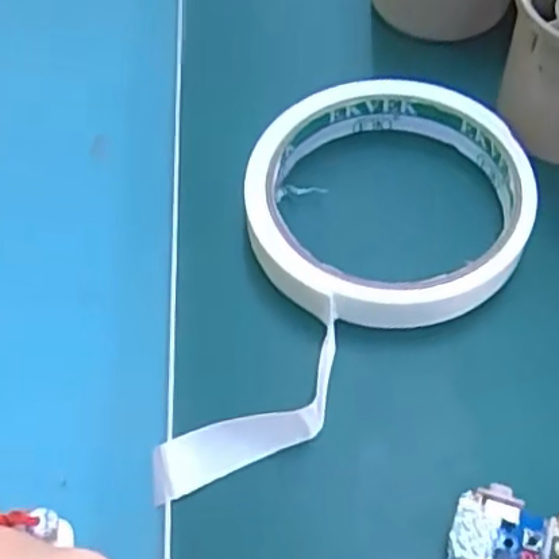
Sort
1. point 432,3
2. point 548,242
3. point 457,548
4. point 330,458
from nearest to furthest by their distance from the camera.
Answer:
point 457,548, point 330,458, point 548,242, point 432,3

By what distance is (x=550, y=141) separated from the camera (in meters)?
0.280

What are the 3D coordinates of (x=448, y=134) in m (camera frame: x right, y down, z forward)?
(0.060, -0.051, 0.278)

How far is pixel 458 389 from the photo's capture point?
9.28 inches

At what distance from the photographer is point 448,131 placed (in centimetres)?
27.7

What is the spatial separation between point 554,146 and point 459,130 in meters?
0.035

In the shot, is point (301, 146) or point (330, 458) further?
point (301, 146)

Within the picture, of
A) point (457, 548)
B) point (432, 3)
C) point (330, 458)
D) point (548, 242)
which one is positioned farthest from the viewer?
point (432, 3)

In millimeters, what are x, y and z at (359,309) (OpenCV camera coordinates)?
(24, 9, 238)

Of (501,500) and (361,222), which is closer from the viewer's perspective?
(501,500)

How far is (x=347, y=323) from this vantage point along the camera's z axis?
9.60 inches

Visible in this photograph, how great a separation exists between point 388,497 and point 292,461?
0.028 m

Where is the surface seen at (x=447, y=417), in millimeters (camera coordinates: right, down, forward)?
(49, 41, 231)

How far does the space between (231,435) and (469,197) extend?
0.442ft

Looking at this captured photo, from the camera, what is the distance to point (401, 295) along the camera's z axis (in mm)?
231

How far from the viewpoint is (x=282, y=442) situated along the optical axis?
0.726 feet

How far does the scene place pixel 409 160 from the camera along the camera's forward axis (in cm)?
29.3

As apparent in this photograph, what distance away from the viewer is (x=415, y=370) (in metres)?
0.239

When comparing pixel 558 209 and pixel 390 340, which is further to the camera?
pixel 558 209

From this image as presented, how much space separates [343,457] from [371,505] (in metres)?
0.016

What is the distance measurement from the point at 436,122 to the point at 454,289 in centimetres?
7.4

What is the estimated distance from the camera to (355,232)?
12.73 inches

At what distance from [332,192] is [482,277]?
89 mm
